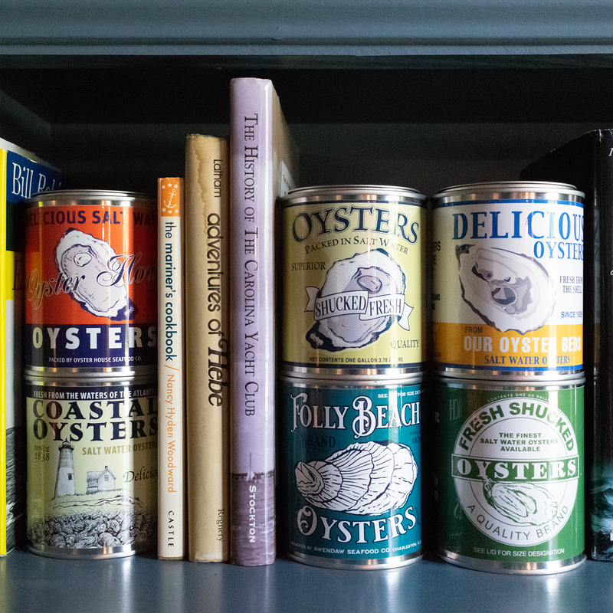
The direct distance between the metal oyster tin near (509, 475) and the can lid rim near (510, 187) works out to 0.161 metres.
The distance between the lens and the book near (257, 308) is 0.528 metres.
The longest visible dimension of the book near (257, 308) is 0.273 metres.
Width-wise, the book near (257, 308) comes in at 0.022 metres.
